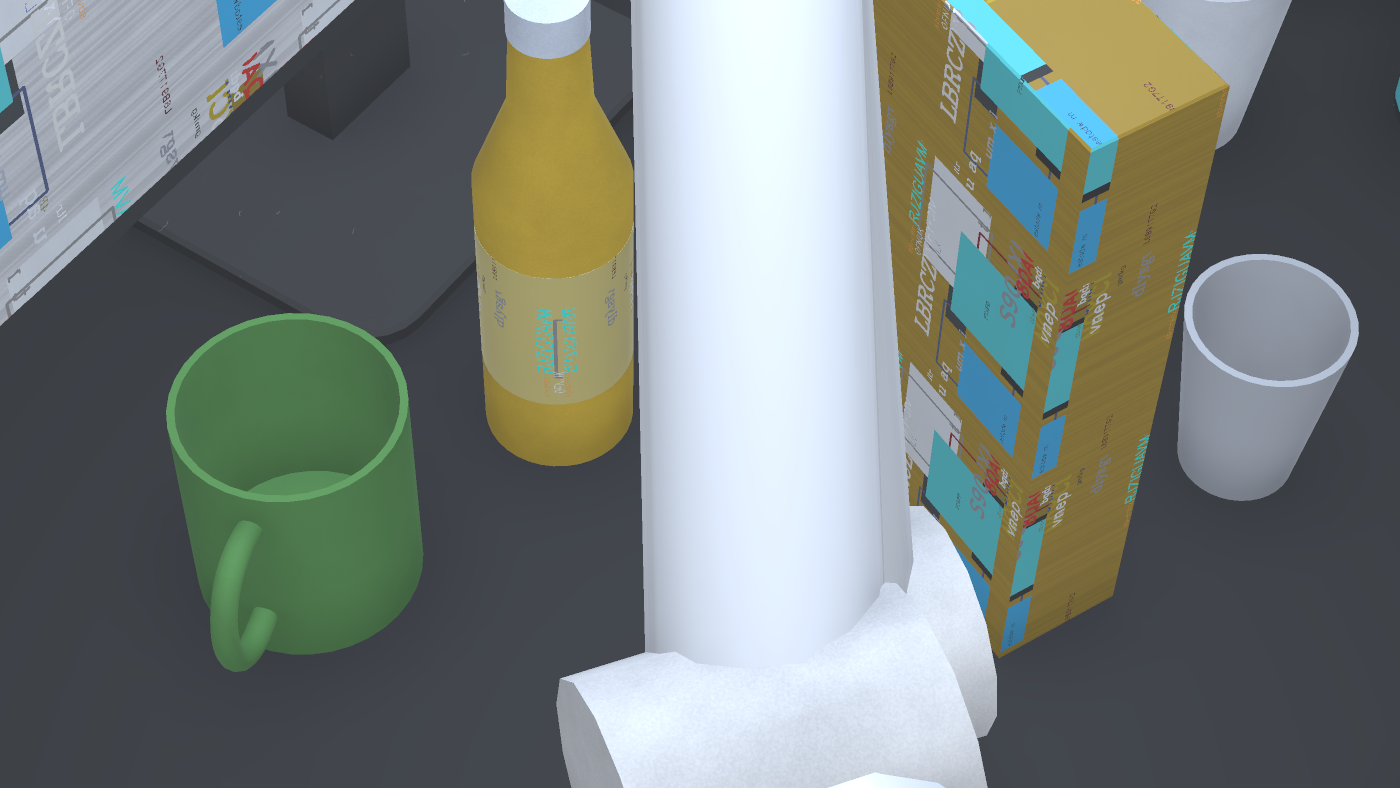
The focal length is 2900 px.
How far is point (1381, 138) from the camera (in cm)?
128.3
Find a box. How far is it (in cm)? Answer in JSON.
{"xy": [1037, 275], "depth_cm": 95.0}
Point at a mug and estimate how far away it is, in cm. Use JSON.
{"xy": [292, 439], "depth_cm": 113.5}
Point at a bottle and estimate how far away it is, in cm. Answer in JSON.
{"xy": [554, 248], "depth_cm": 105.8}
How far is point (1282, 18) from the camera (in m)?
1.22
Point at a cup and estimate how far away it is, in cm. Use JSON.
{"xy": [1266, 340], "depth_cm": 115.2}
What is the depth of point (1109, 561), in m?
1.10
